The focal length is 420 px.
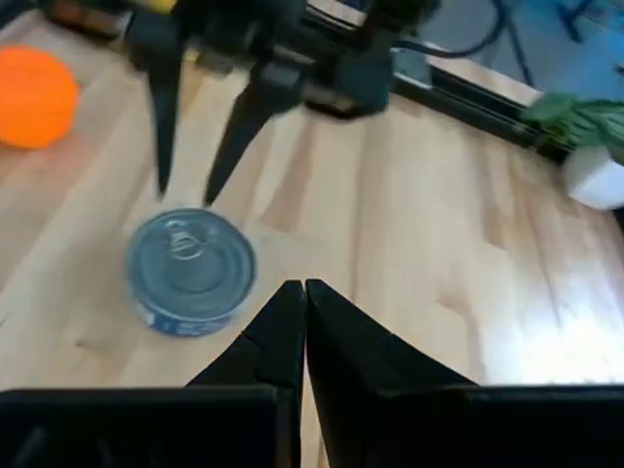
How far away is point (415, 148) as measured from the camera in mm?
501

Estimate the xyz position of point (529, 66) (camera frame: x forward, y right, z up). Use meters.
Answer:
(3.138, 1.541, 1.191)

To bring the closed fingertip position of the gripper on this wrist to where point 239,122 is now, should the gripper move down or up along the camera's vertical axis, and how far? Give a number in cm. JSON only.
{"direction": "up", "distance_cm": 7.6}

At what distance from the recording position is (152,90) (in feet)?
0.656

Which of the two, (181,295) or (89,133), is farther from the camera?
(89,133)

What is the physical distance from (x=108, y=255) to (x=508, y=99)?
57.8 centimetres

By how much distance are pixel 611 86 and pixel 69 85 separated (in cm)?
415.9

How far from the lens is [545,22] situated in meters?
3.841

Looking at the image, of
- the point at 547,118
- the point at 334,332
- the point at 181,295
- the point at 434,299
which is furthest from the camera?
the point at 547,118

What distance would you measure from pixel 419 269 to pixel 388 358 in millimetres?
335

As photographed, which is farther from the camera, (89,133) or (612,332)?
(612,332)

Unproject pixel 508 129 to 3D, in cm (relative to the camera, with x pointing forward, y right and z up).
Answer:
(58.2, 25.8, 13.9)

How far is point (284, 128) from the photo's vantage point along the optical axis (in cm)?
43.6

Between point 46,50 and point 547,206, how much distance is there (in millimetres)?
574

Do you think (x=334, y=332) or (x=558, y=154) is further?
(x=558, y=154)

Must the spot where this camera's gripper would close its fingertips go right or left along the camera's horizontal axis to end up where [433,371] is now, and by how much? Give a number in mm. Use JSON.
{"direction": "right", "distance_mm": 18}

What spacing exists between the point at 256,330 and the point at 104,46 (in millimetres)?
435

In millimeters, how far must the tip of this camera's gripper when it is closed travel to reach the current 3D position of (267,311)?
25

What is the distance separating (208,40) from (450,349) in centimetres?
29.1

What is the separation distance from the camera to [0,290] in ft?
0.804

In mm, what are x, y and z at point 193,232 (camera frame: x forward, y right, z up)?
(264, -76, 1)

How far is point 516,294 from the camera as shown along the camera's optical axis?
1.386 feet

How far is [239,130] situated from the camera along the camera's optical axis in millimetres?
223

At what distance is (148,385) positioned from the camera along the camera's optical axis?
0.820 ft

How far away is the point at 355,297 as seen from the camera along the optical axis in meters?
0.348

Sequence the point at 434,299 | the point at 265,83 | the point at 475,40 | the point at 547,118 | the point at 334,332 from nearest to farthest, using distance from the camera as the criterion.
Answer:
the point at 334,332
the point at 265,83
the point at 434,299
the point at 547,118
the point at 475,40

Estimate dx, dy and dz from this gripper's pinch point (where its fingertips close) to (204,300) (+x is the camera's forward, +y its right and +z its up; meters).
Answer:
(0.141, -0.065, -0.023)
